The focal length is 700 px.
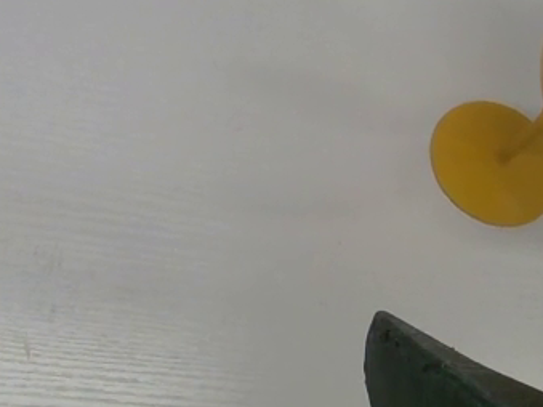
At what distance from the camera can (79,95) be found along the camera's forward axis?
35.3 centimetres

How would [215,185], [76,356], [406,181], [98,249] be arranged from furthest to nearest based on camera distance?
[406,181]
[215,185]
[98,249]
[76,356]

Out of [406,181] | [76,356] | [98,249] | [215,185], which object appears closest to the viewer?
[76,356]

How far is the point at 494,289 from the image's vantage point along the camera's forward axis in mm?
375

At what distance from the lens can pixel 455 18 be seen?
1.427 feet

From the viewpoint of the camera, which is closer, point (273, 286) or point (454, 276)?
point (273, 286)

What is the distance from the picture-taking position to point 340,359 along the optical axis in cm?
33.9

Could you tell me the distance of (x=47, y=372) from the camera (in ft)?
0.98

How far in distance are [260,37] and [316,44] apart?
0.106 feet

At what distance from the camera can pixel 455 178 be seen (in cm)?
39.2

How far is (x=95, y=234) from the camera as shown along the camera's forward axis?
1.078 feet

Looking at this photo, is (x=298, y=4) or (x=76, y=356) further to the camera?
(x=298, y=4)

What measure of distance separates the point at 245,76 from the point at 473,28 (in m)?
0.15

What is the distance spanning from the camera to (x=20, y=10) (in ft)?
1.19

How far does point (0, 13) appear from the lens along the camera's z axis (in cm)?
35.8

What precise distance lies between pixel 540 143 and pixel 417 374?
328 mm

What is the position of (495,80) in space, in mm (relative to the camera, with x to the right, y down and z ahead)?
(127, -70, 425)

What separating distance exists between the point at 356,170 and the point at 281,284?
7.8 centimetres

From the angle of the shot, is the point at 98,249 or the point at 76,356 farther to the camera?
the point at 98,249

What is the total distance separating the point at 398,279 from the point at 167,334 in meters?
0.12

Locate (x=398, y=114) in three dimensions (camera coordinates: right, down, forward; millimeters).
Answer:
(68, -48, 399)

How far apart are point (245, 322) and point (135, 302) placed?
0.05 m

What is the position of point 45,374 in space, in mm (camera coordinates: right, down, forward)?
(-102, 77, 299)
